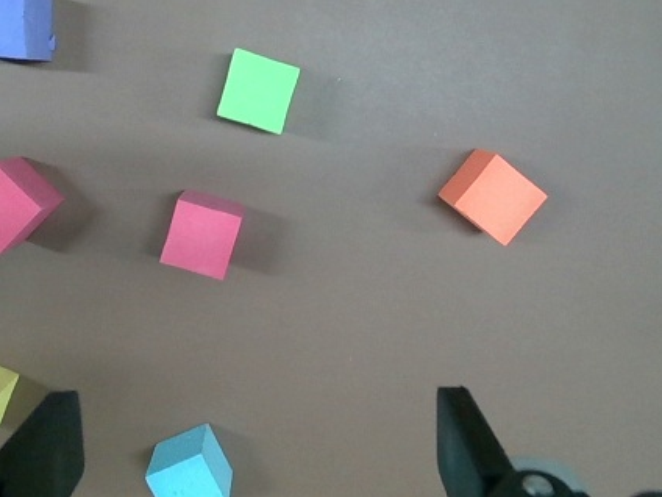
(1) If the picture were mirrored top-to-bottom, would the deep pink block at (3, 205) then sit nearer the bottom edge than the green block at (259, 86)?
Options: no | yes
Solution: no
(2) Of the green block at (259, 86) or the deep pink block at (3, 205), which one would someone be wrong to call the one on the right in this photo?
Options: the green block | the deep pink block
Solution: the deep pink block
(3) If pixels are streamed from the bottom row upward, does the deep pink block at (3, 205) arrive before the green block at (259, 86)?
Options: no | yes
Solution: yes
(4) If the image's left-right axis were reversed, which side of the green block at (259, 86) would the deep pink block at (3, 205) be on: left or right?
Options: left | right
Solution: right
